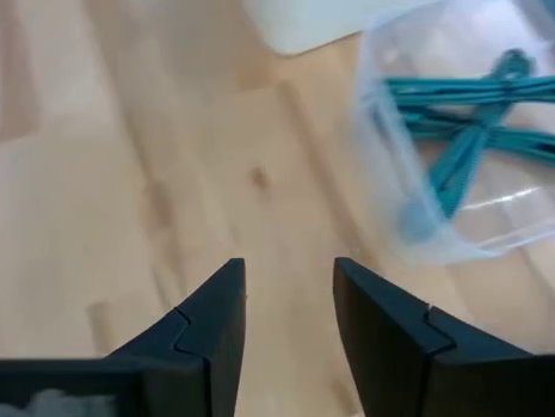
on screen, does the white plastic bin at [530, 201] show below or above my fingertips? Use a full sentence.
In the image, the white plastic bin at [530, 201] is above the fingertips.

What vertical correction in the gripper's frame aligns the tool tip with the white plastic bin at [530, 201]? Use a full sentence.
For the arm to point straight at the white plastic bin at [530, 201], its up/down shift in the gripper frame is 2.9 centimeters down.

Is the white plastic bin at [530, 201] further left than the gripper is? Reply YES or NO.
NO

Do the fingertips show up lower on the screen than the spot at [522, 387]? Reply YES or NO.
NO.

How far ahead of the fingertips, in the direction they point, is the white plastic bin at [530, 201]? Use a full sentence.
Measured along the approach axis, the fingertips are short of the white plastic bin at [530, 201] by 15.3 centimeters.

